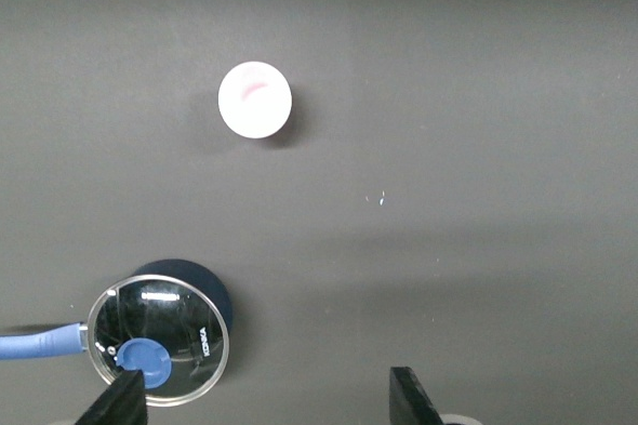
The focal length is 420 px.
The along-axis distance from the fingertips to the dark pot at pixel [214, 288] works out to 37.1 cm.
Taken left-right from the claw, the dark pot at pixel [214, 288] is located 9.4 cm left.
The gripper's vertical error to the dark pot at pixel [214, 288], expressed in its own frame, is 3.6 cm down.
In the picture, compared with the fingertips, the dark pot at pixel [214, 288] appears higher.
